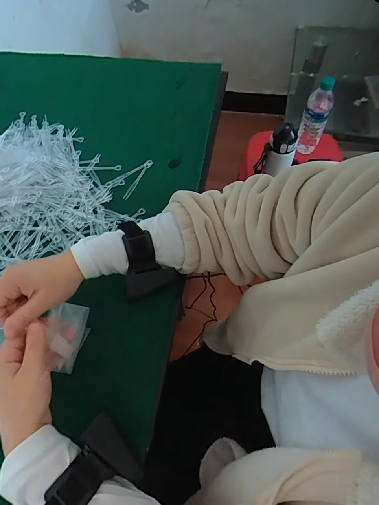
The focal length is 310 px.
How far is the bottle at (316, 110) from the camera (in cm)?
85.4
